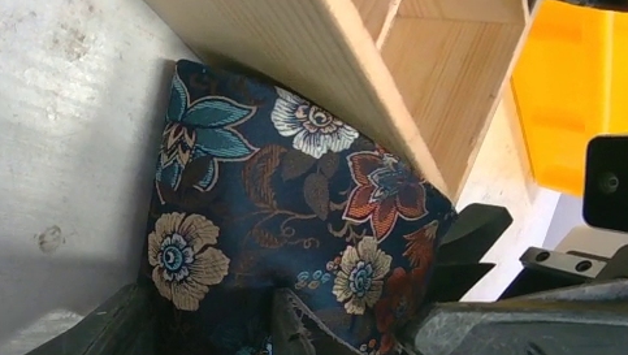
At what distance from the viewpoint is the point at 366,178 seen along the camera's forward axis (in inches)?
6.18

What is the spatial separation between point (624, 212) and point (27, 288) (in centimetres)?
24.5

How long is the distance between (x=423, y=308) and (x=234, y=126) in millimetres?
83

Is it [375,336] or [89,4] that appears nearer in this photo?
[89,4]

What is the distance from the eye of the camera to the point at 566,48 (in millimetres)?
351

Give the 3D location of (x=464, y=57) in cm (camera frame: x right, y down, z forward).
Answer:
(5.6, -4.5, 22.9)

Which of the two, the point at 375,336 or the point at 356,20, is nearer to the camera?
the point at 356,20

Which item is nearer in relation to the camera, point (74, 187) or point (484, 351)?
point (74, 187)

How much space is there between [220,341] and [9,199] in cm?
6.1

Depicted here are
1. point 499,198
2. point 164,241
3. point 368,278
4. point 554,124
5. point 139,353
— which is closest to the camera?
point 139,353

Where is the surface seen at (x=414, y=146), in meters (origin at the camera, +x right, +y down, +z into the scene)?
(0.027, -0.008, 0.164)

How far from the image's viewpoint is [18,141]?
0.381ft

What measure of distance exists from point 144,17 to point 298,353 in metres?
0.092

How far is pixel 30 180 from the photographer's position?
121mm

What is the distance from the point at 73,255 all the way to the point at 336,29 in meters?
0.083

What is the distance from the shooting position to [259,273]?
0.140 metres

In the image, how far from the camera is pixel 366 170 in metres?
0.157

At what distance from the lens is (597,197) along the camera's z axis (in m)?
0.274

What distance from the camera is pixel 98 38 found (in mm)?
129

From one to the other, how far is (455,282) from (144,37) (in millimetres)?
173

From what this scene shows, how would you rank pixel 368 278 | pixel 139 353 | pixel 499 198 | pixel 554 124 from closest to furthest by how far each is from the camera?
pixel 139 353 < pixel 368 278 < pixel 554 124 < pixel 499 198

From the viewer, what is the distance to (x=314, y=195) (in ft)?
0.483

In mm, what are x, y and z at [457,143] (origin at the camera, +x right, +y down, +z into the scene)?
(51, -12, 217)
